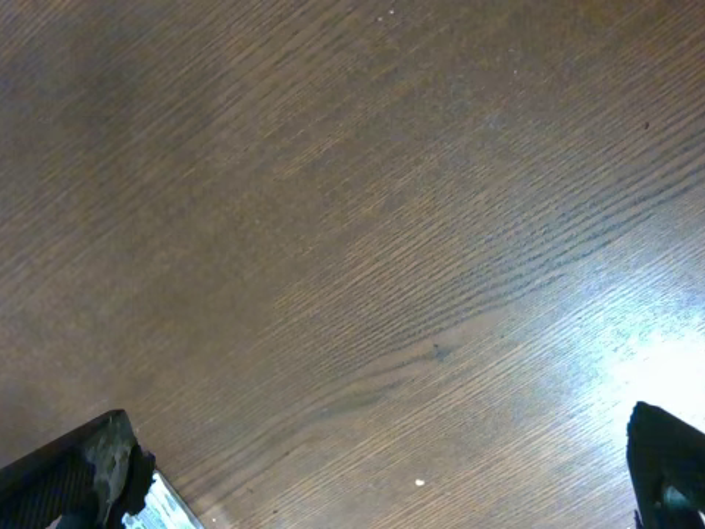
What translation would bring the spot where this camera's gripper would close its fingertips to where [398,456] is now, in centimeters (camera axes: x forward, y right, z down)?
(19.5, 2.6, 8.2)

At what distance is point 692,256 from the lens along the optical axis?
260 millimetres

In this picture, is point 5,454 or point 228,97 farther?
point 5,454

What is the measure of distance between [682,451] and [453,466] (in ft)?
0.778

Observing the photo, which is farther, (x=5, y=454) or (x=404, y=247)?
(x=5, y=454)

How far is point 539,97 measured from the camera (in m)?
0.250

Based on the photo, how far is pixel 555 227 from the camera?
0.857 feet

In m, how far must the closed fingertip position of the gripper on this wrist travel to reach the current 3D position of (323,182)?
0.188

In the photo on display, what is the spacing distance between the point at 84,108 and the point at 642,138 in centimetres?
30.4

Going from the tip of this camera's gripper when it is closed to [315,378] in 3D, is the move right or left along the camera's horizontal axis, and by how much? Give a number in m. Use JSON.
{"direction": "left", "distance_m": 0.024}

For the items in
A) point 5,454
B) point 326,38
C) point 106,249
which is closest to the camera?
point 326,38

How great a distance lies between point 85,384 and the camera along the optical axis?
0.957ft

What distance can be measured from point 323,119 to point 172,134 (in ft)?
0.276

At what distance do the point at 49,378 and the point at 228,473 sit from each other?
0.124 meters

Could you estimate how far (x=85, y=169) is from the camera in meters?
0.269

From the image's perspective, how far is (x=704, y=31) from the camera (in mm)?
239

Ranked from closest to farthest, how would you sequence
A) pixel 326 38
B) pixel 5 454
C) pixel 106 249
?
1. pixel 326 38
2. pixel 106 249
3. pixel 5 454

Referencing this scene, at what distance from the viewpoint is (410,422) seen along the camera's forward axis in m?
0.286

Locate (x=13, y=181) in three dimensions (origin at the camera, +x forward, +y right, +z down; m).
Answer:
(0.273, -0.192, -0.047)

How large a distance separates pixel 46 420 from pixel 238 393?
0.405 ft

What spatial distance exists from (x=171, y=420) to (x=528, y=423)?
216 mm

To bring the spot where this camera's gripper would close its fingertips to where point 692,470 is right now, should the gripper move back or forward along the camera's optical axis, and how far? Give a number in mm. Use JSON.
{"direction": "back", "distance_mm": 26}

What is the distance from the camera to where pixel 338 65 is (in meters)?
0.253

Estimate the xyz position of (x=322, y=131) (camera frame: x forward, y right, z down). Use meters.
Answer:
(0.259, -0.016, -0.072)

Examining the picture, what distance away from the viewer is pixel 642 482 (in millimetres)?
81

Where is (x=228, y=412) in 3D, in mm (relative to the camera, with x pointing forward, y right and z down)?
(291, -75, 90)

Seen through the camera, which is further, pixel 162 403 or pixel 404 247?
pixel 162 403
